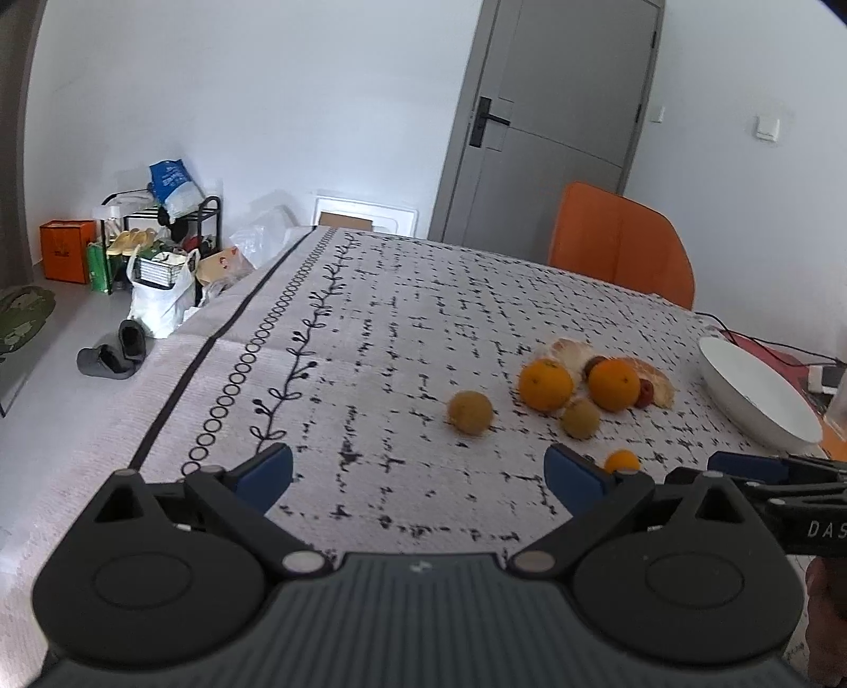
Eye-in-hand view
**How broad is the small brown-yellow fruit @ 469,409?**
approx. 2.7 cm

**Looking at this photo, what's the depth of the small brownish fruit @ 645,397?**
approx. 29.1 cm

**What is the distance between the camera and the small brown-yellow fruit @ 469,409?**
approx. 22.8 cm

